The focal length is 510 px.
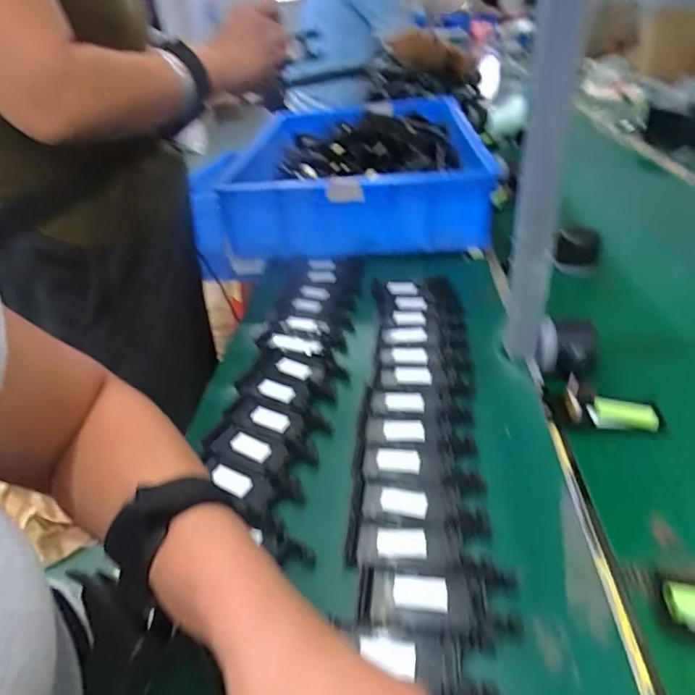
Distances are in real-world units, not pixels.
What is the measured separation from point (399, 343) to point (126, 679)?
1.301ft

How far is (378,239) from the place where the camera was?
78.6 cm

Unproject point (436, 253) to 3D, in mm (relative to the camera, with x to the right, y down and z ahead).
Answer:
(134, -143, 773)

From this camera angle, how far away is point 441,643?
1.044 ft

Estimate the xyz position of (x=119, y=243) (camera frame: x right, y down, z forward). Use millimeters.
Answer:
(-273, -125, 614)

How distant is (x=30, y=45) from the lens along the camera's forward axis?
43.4 cm

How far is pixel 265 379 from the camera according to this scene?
54.0 cm

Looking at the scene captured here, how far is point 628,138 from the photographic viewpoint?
1.391 meters

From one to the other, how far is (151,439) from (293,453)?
0.176 meters

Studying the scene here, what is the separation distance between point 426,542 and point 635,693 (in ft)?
0.477

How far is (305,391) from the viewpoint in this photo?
532 millimetres

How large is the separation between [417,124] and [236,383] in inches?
32.58

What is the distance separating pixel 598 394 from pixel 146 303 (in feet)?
1.766

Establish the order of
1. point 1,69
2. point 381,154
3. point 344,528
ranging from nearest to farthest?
point 344,528 → point 1,69 → point 381,154

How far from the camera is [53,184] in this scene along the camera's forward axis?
1.873 ft

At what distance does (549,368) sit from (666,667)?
280mm

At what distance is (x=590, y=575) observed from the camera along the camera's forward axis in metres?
0.344

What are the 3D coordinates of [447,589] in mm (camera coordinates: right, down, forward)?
(66, 161, 340)

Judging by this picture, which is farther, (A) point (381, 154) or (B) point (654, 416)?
(A) point (381, 154)

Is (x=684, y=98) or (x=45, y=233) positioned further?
(x=684, y=98)

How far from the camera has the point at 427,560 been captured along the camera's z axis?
0.361m

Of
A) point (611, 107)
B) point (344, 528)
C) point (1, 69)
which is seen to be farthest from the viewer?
point (611, 107)

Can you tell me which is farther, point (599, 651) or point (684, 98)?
point (684, 98)
